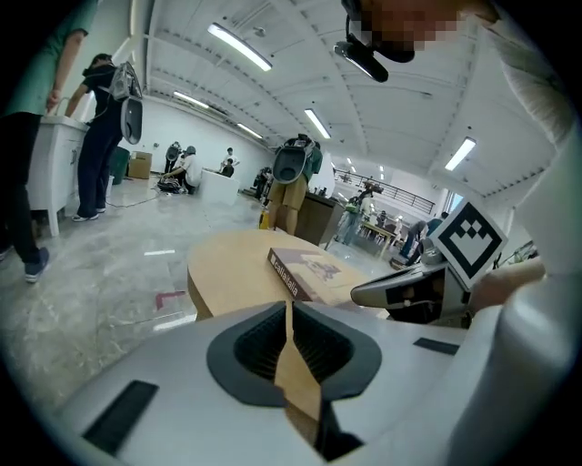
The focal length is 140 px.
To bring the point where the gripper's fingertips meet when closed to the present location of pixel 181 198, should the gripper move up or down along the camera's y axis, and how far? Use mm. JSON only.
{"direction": "up", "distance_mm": 659}

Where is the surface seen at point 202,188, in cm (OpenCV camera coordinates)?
(-172.7, -88.4, 235.9)

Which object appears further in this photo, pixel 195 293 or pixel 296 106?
pixel 296 106

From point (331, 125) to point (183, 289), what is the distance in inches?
163.55

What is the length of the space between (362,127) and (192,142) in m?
5.06

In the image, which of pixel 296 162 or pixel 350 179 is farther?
pixel 350 179

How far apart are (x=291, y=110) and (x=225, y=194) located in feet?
9.01

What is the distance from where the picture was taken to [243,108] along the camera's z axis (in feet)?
10.47

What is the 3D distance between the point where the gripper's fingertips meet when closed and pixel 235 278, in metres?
0.16

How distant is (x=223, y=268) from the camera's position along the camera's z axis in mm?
240

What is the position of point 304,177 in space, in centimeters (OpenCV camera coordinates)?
(15.1, -61.7, 144.8)

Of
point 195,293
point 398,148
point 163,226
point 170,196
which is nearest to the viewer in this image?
point 195,293

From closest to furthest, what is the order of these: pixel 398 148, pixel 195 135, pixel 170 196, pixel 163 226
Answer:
pixel 163 226 < pixel 170 196 < pixel 398 148 < pixel 195 135

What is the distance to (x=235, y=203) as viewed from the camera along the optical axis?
305.6 centimetres

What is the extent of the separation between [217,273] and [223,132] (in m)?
5.76

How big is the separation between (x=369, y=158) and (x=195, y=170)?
4.40 m

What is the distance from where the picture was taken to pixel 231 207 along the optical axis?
8.425ft

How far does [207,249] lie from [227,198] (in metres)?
2.84

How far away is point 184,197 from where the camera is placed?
83.37 inches

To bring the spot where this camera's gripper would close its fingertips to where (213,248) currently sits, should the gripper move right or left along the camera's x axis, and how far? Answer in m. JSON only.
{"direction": "left", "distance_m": 0.182}

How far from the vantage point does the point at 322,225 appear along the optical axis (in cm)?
159.5

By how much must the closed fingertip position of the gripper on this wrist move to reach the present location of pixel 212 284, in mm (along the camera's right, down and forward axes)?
(-132, 27, 85)

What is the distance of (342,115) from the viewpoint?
2343mm

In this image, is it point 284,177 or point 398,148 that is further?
point 398,148

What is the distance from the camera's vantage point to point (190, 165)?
215.8 cm

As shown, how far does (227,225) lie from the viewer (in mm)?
1687

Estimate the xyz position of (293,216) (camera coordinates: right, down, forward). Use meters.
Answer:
(0.031, -0.199, 1.532)
